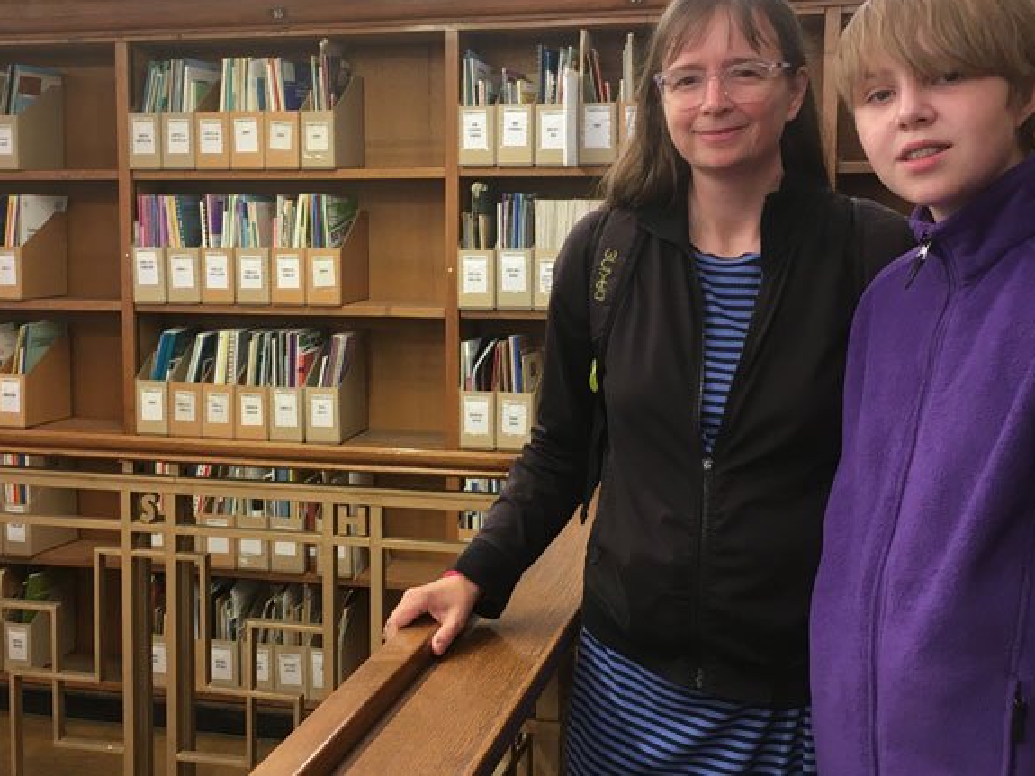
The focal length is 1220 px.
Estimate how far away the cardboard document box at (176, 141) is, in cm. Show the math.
Edge pixels: (177, 113), (178, 169)
True span ≈ 17.7 cm
Apparent span = √((178 − 177)² + (169 − 113)²) = 56 px
Distance = focal length × true span ÷ apparent span = 1220 × 17.7 ÷ 56 = 385.6 cm
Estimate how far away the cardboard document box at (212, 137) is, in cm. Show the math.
Edge pixels: (212, 112), (212, 169)
True span ≈ 17.8 cm
Apparent span = 169 − 112 = 57 px
Distance = focal length × true span ÷ apparent span = 1220 × 17.8 ÷ 57 = 381.0 cm
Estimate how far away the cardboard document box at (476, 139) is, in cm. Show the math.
Edge pixels: (476, 106), (476, 166)
True span ≈ 17.7 cm
Apparent span = 166 − 106 = 60 px
Distance = focal length × true span ÷ apparent span = 1220 × 17.7 ÷ 60 = 359.9 cm
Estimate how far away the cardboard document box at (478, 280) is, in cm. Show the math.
Edge pixels: (476, 250), (476, 310)
True span ≈ 17.8 cm
Apparent span = 310 − 250 = 60 px
Distance = focal length × true span ÷ apparent span = 1220 × 17.8 ÷ 60 = 361.9 cm
